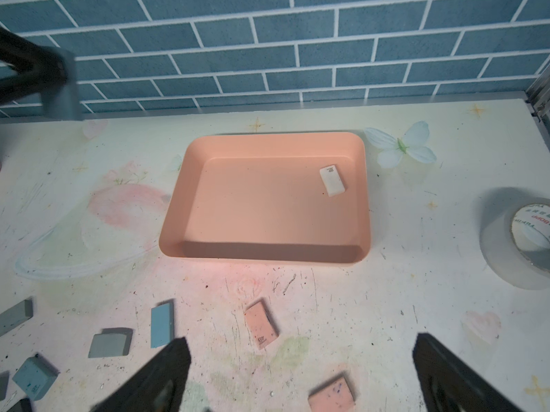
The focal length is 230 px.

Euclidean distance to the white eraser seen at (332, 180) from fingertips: 29.3 centimeters.
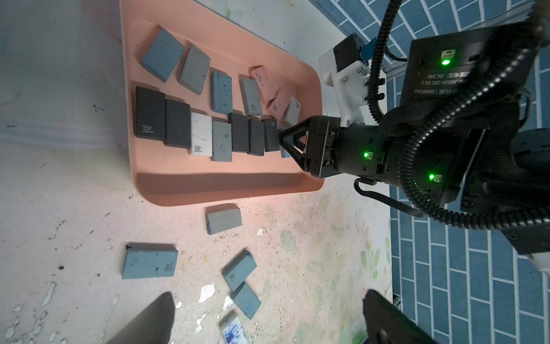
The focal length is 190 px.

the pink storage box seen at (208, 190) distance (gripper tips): 16.4 centimeters.
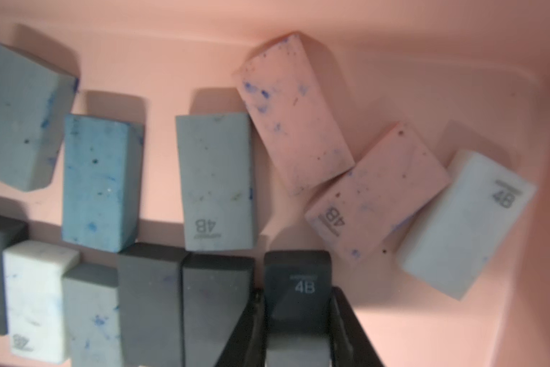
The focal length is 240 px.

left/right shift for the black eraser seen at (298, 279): Right: 0.2 centimeters.
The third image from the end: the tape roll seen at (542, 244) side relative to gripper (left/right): Right.
